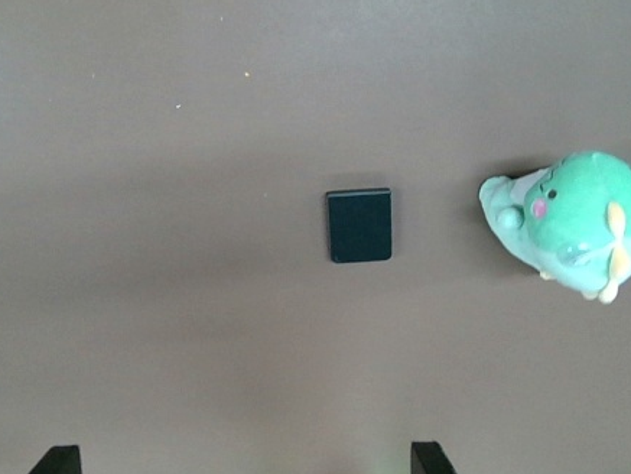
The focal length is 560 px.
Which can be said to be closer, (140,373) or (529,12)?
(529,12)

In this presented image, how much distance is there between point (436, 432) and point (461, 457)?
52 mm

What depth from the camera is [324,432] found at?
734mm

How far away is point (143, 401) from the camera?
720 millimetres

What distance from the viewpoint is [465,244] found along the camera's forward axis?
66.2cm

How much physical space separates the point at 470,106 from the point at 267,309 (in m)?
0.330

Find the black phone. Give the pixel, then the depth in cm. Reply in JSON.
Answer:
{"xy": [361, 224], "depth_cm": 64.2}

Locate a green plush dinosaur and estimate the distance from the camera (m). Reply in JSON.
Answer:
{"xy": [575, 221], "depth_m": 0.480}

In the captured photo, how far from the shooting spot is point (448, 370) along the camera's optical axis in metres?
0.709

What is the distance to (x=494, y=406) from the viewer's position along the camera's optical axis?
72.4 centimetres

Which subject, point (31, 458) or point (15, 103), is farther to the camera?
point (31, 458)

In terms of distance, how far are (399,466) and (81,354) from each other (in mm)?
445

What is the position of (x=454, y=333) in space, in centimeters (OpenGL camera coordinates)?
(17.0, -11.8, -69.4)

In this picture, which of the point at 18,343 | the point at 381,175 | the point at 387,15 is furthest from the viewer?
the point at 18,343

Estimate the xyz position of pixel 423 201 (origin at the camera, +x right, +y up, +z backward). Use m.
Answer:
(0.123, 0.040, -0.647)

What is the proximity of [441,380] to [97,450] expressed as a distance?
0.472 meters

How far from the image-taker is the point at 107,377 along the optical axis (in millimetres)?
710

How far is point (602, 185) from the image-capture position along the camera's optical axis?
0.474 metres

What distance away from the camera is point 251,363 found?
0.705 m
